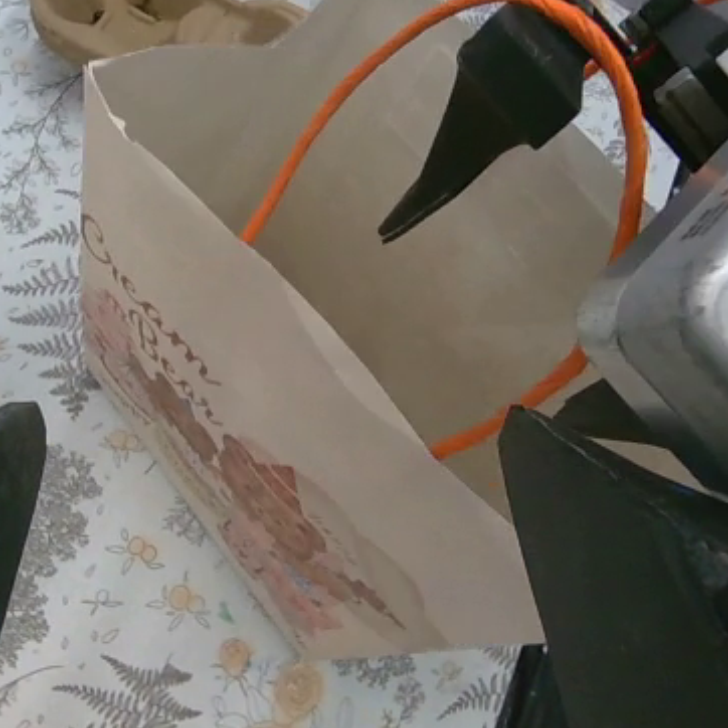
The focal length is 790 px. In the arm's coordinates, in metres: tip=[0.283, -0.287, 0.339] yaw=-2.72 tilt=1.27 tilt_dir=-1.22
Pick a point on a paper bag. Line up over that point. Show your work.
Paper bag: at (288, 373)
Going straight down, the gripper lands at: (142, 567)
Offset right in the picture ≈ 0.022 m
Offset up in the picture ≈ 0.036 m
Picture right, in the arm's axes = (cos(yaw), sin(yaw)) = (cos(-2.72), sin(-2.72)) = (-0.912, -0.409)
Picture up, in the arm's axes = (-sin(yaw), cos(yaw)) = (0.409, -0.912)
Move = offset right × picture right + offset up × picture up = 0.022 × (-0.912, -0.409) + 0.036 × (0.409, -0.912) = (-0.005, -0.042) m
New position = tip + move = (0.283, -0.287) + (-0.005, -0.042) = (0.278, -0.329) m
Length of the move = √((-0.005)² + (-0.042)²) = 0.042 m
Lined up already (within 0.02 m)? 0.042 ≥ 0.02, so no
